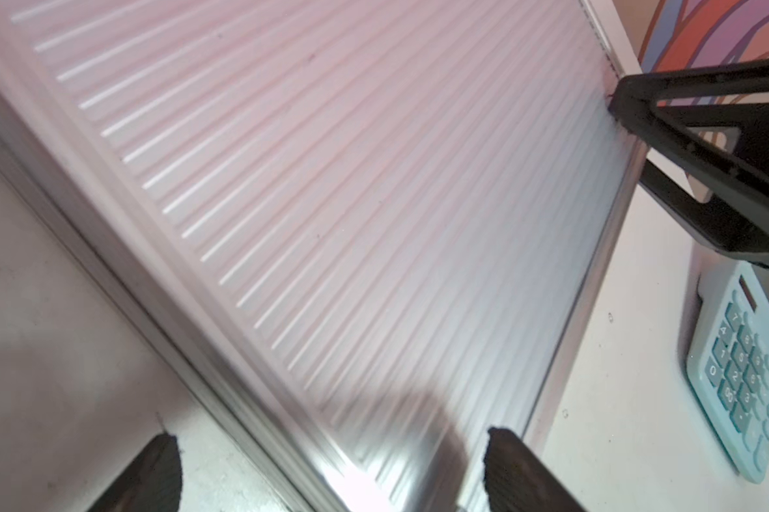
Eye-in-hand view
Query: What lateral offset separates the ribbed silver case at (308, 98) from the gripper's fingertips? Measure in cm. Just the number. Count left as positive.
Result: +0.3
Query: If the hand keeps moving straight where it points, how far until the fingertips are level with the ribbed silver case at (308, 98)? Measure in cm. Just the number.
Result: 3.6
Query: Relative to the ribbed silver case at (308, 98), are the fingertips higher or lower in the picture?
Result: lower
